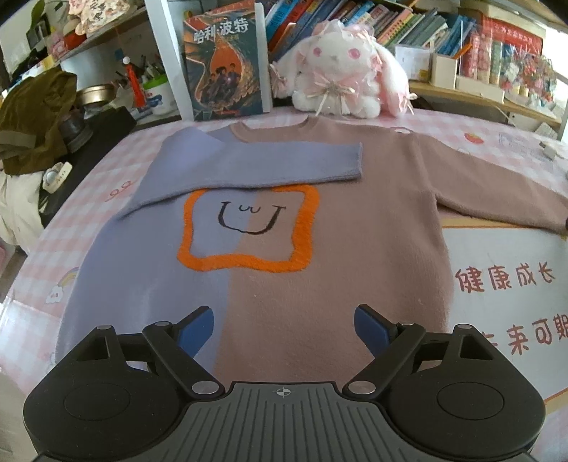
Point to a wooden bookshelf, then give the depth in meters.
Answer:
(462, 96), 0.409 meters

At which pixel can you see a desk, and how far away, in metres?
(105, 198), 0.363 metres

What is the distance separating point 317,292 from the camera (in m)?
0.191

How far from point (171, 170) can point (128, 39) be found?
2.393 ft

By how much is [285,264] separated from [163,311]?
0.360ft

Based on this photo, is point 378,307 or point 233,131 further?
point 233,131

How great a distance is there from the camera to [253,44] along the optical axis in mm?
376

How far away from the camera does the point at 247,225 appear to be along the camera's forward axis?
255 millimetres

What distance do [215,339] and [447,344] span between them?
0.152 meters

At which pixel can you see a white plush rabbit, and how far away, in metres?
[341, 69], 0.361 metres

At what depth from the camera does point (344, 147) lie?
0.330 m

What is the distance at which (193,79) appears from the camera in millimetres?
451

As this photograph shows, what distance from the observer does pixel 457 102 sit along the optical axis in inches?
16.88

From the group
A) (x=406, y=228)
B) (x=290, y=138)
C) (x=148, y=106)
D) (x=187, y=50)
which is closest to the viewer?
(x=406, y=228)

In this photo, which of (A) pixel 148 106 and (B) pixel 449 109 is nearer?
(B) pixel 449 109

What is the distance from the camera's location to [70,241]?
30.5cm

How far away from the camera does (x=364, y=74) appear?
1.167ft

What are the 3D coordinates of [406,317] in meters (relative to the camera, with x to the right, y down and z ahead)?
(0.087, 0.061, 0.169)

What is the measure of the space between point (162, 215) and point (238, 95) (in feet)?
0.926

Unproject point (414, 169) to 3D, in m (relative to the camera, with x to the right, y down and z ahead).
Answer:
(0.155, -0.076, 0.288)
